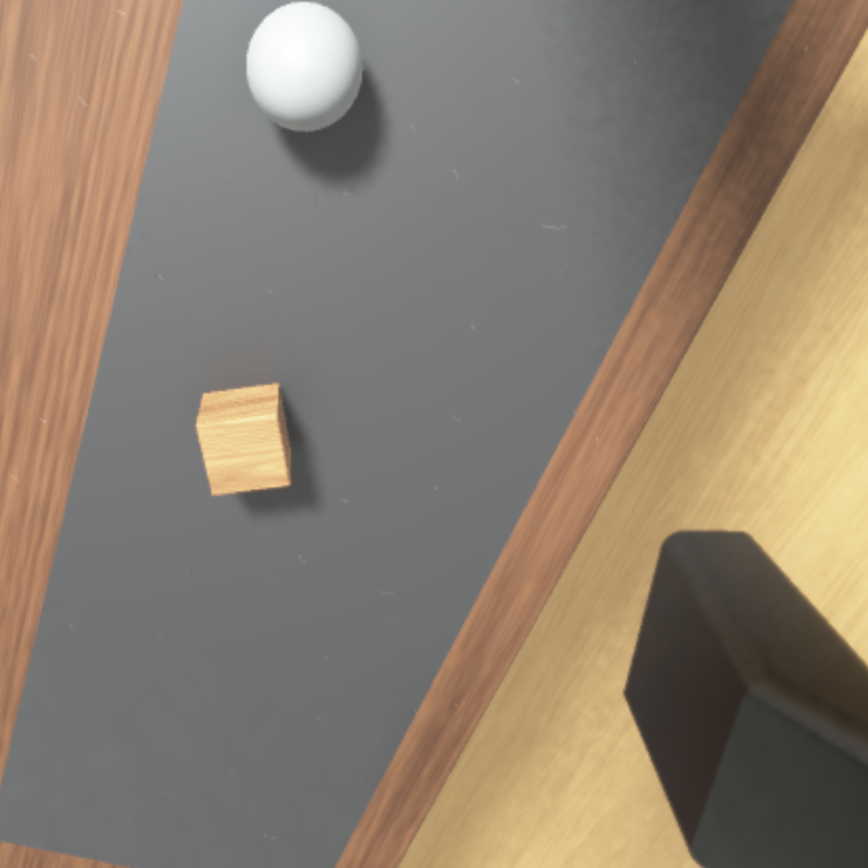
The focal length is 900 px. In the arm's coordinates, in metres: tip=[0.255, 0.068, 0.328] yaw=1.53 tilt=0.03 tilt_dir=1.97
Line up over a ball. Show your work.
Ball: pixel (304, 65)
Spot straight below the gripper: (278, 137)
Error right in the picture ~ 0.009 m
Error up in the picture ~ 0.027 m
Picture right, in the arm's axes = (cos(yaw), sin(yaw)) = (cos(1.53), sin(1.53)) = (0.041, 0.999)
Picture up, in the arm's axes = (-sin(yaw), cos(yaw)) = (-0.999, 0.041)
Move = error right * picture right + error up * picture up = 0.009 * (0.041, 0.999) + 0.027 * (-0.999, 0.041) = (-0.027, 0.010) m
New position = tip + move = (0.255, 0.068) + (-0.027, 0.010) = (0.228, 0.078) m
Distance to move = sqrt((-0.027)**2 + 0.010**2) = 0.029 m
Lined up already (within 0.02 m)? 0.029 >= 0.02, so no
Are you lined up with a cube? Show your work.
Cube: pixel (245, 440)
Spot straight below the gripper: (278, 137)
Error right in the picture ~ -0.013 m
Error up in the picture ~ -0.111 m
Picture right, in the arm's axes = (cos(yaw), sin(yaw)) = (cos(1.53), sin(1.53)) = (0.041, 0.999)
Picture up, in the arm's axes = (-sin(yaw), cos(yaw)) = (-0.999, 0.041)
Move = error right * picture right + error up * picture up = -0.013 * (0.041, 0.999) + (-0.111) * (-0.999, 0.041) = (0.110, -0.018) m
New position = tip + move = (0.255, 0.068) + (0.110, -0.018) = (0.365, 0.050) m
Distance to move = sqrt(0.110**2 + (-0.018)**2) = 0.111 m
Lined up (within 0.02 m)? 0.111 >= 0.02, so no
